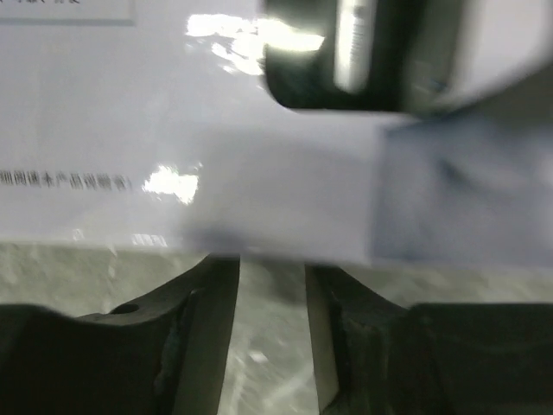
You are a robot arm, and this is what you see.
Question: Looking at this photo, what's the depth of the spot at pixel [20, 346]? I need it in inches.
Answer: 1.3in.

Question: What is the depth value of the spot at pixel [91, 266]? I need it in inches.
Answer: 6.8in.

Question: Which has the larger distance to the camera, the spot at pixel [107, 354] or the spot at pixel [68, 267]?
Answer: The spot at pixel [68, 267].

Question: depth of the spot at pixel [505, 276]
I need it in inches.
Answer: 6.1in.

